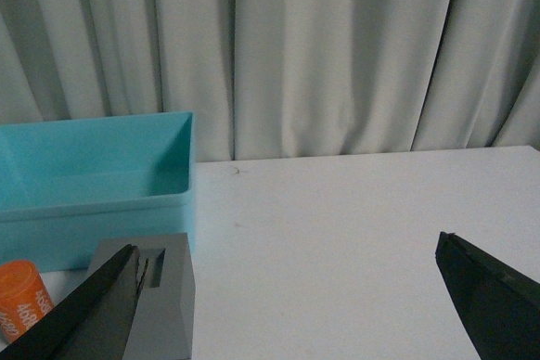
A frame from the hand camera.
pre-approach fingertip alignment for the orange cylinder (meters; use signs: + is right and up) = [-0.212, -0.189]
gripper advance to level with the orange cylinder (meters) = 0.148
